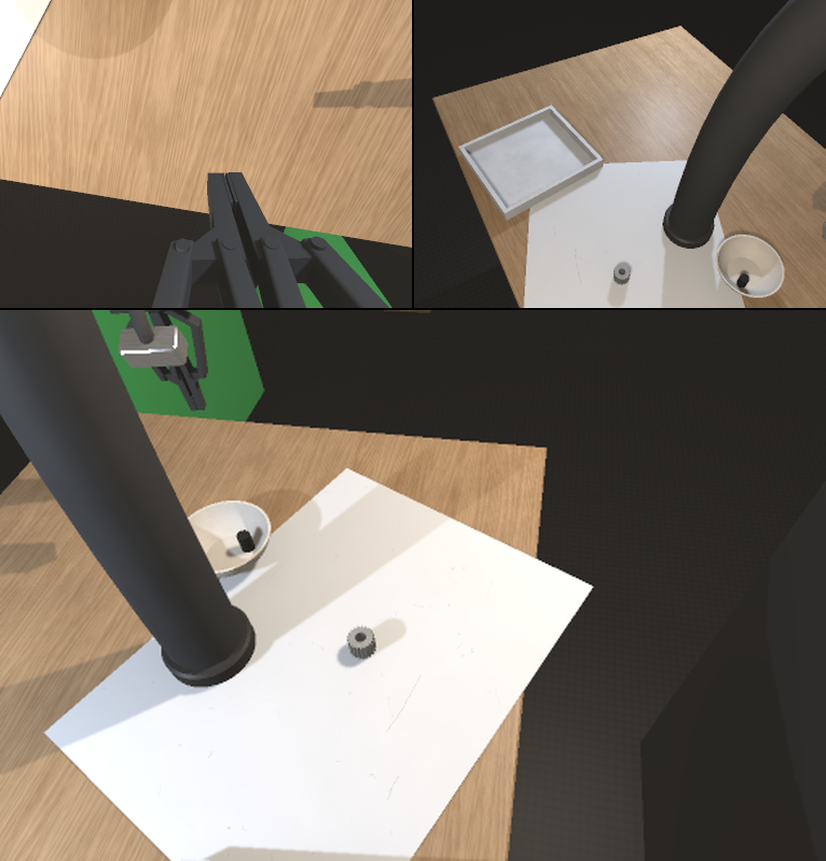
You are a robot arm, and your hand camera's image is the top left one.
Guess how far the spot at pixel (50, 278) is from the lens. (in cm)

Roughly 160.7 centimetres.

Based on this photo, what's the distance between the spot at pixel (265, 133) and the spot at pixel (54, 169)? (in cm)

Roughly 18.6 centimetres.

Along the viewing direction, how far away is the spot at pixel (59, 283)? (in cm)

Roughly 163.5 centimetres.

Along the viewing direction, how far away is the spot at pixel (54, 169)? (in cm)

Roughly 23.8 centimetres.

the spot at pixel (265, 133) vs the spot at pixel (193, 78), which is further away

The spot at pixel (265, 133).

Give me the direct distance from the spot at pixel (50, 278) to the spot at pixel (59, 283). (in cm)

Roughly 6.1 centimetres.

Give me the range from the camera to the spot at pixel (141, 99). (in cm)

Roughly 21.4 centimetres.

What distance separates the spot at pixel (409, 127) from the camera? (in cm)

Roughly 25.4 centimetres.

